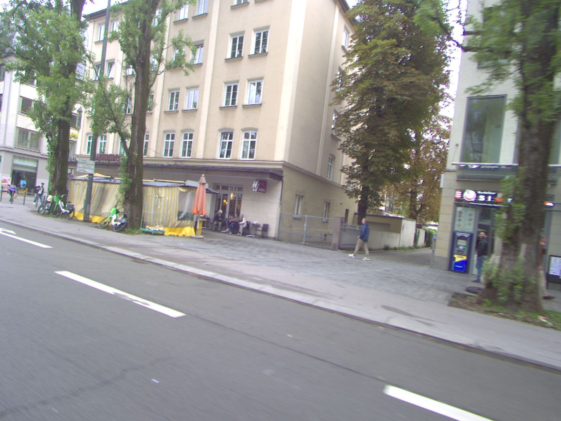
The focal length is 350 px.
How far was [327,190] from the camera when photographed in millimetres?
25338

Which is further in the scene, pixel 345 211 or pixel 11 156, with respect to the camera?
pixel 11 156

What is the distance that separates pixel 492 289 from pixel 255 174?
12.4 meters

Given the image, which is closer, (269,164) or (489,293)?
(489,293)

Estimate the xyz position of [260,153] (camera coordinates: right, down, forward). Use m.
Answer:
(-1.19, -3.17, 20.20)

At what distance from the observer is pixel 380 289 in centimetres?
880

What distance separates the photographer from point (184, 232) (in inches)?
638

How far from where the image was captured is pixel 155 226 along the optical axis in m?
14.8

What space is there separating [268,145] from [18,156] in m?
34.3

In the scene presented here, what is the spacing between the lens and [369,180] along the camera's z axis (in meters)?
19.8

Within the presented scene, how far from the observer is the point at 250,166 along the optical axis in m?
20.5

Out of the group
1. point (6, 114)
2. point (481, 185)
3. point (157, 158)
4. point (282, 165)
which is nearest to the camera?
point (481, 185)

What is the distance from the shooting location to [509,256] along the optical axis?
8397 millimetres

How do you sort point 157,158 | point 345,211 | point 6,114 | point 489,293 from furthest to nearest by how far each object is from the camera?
1. point 6,114
2. point 345,211
3. point 157,158
4. point 489,293

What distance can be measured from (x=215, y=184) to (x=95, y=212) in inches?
287

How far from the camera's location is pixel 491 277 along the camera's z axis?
870cm

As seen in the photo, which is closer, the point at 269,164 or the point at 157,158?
the point at 269,164

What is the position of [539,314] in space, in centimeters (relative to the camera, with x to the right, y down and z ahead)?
(571, 222, 783)

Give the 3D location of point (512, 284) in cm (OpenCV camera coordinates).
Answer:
(534, 165, 817)

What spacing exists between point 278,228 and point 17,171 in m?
41.0

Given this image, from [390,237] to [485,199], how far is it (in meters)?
12.2

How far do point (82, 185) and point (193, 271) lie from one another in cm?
1322

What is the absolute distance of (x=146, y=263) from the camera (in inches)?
351
